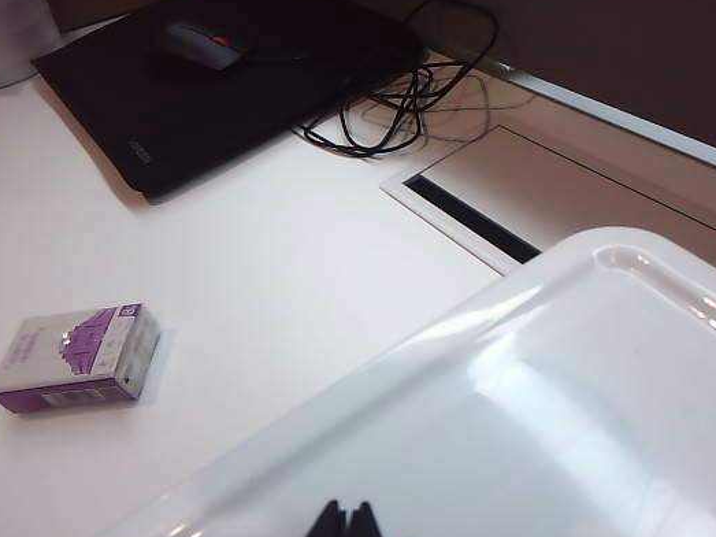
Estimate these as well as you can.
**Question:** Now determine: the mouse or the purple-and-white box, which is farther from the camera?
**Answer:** The mouse is the more distant one.

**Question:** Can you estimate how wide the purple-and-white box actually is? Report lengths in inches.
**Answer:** About 2.2in.

